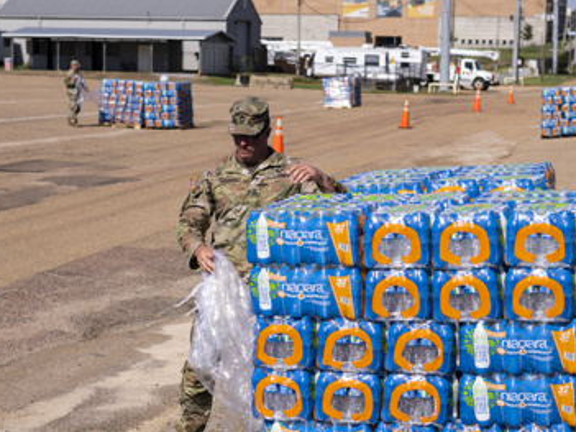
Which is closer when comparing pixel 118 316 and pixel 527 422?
pixel 527 422

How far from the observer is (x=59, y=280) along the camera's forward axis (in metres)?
12.0

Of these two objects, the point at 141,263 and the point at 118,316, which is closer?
the point at 118,316

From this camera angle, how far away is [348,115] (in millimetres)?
41550

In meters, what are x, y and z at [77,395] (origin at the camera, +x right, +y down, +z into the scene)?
(-1.60, 1.36, 7.91)

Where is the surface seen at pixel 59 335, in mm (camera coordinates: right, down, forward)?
(-2129, 1119, 9726)

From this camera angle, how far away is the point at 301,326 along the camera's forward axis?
525 centimetres

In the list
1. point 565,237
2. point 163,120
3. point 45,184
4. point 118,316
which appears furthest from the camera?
point 163,120

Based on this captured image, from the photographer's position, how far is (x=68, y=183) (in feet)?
67.1

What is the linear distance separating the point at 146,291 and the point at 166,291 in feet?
0.71

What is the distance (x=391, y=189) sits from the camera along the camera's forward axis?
23.1 ft

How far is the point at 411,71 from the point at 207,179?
210ft

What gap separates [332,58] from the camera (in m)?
75.0

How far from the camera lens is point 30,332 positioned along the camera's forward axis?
9835 millimetres

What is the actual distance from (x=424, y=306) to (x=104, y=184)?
15.9m

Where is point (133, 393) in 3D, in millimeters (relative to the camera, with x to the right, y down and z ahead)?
(-1181, 1357, 7951)

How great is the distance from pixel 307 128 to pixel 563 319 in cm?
2967

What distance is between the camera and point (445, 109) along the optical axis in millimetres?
47781

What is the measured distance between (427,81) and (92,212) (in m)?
58.8

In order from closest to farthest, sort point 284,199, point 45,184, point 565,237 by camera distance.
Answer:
point 565,237
point 284,199
point 45,184

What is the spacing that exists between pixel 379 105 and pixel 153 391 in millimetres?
42894

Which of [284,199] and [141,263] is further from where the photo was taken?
[141,263]

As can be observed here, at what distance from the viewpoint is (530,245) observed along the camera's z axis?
5.04 m
